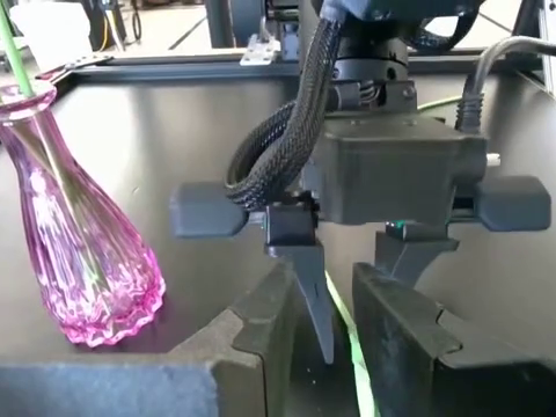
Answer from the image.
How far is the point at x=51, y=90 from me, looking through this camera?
17.6 centimeters

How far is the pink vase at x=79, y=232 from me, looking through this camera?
20.8 centimeters

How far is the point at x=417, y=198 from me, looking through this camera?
13.1 centimeters

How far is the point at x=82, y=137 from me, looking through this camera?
46.3 centimeters

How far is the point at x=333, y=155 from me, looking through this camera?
13.1 centimeters

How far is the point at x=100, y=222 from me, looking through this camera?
21.2 centimeters

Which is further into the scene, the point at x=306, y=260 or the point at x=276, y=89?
the point at x=276, y=89

